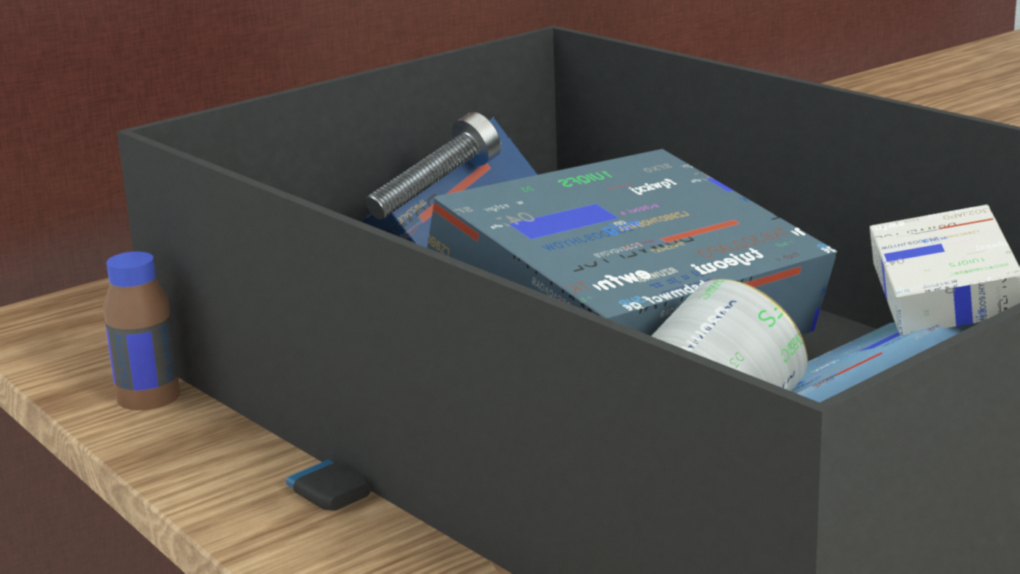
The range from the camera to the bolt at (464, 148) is 116.8 centimeters.
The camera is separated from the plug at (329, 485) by 95.1 centimeters.
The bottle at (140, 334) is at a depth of 105.8 centimeters.
